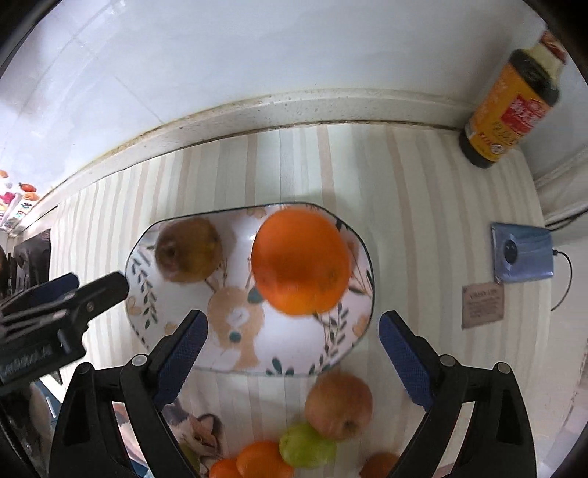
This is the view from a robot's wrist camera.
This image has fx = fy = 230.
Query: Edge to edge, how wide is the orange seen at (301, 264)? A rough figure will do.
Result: 7 cm
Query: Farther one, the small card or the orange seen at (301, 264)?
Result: the small card
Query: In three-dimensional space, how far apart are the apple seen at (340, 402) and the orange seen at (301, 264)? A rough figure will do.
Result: 12 cm
